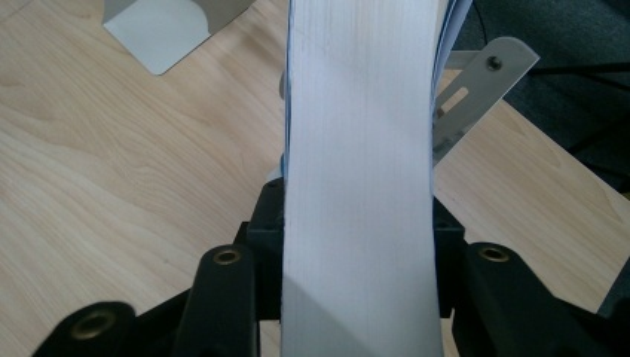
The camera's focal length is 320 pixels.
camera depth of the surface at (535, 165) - 347 mm
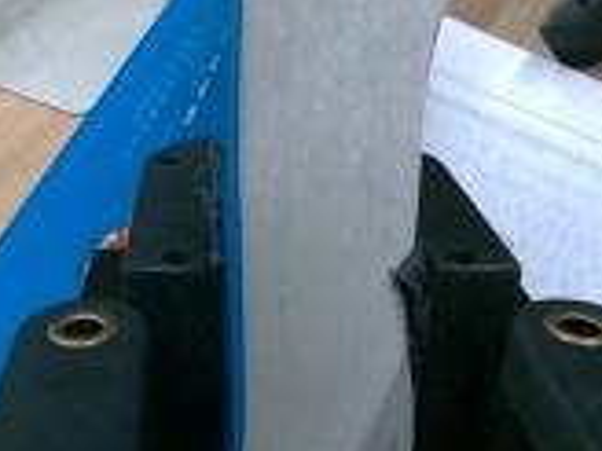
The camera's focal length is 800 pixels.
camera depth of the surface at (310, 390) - 81 mm
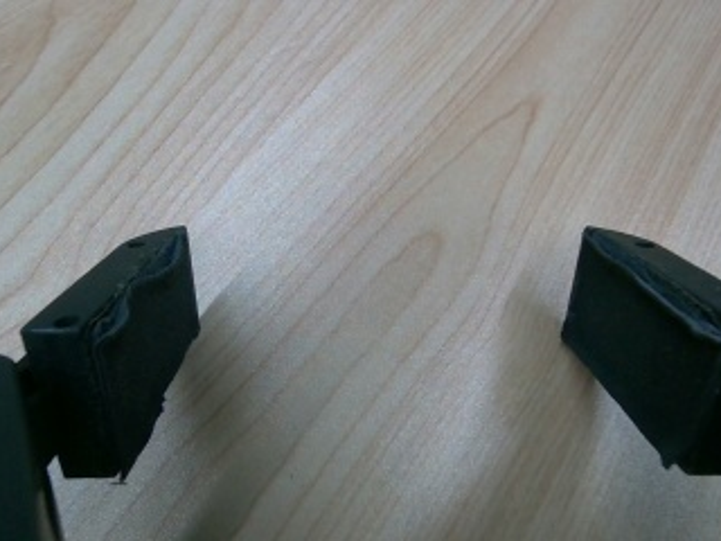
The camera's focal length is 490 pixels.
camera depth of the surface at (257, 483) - 95 mm
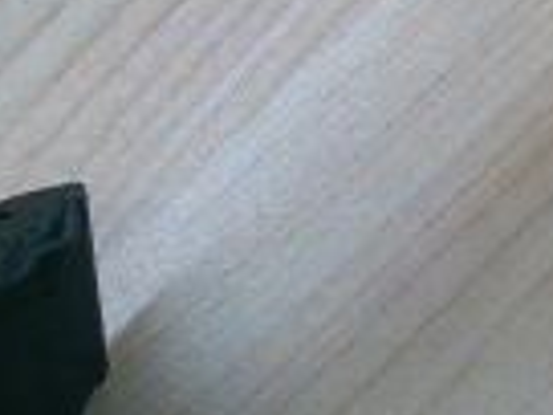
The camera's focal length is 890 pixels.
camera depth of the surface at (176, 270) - 113 mm
